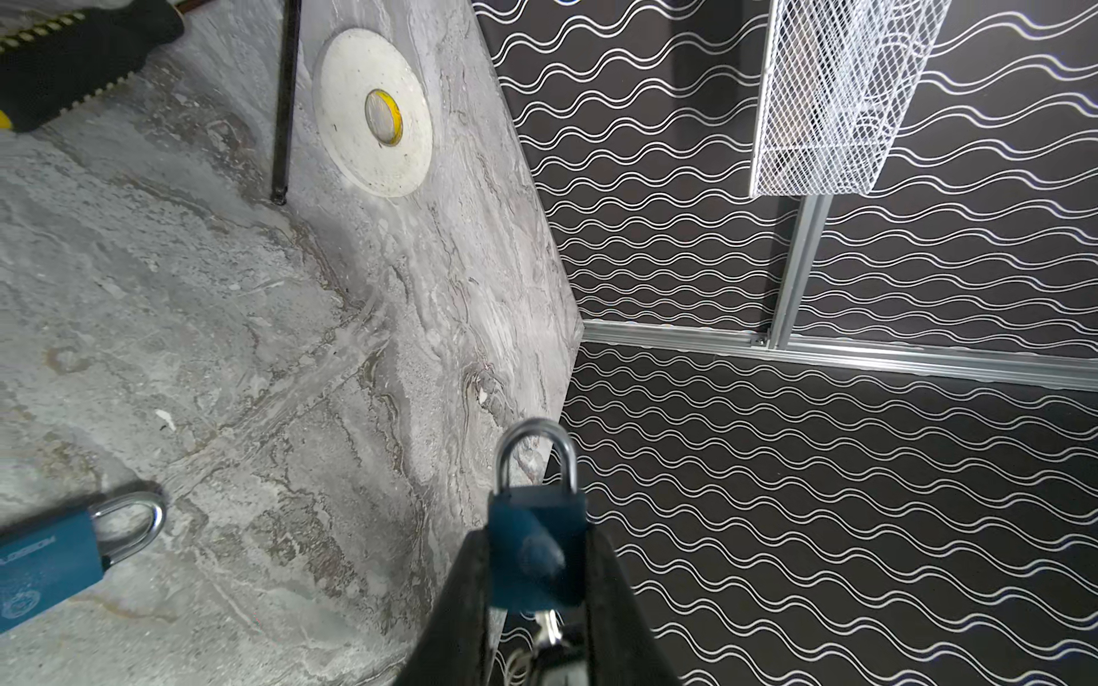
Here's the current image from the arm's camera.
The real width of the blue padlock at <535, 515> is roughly 0.023 metres.
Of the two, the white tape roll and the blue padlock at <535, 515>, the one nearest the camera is the blue padlock.
